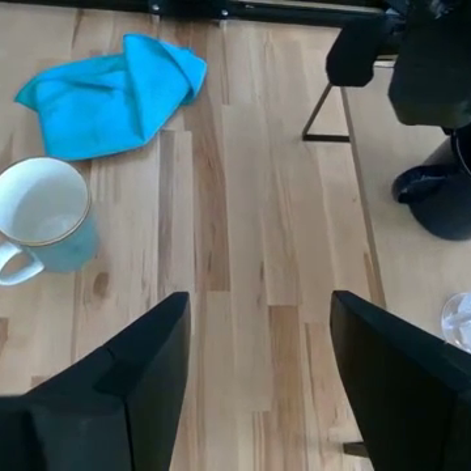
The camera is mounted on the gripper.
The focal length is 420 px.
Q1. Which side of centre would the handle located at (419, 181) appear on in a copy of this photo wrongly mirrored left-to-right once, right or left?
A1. left

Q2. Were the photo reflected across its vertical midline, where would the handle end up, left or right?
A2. left

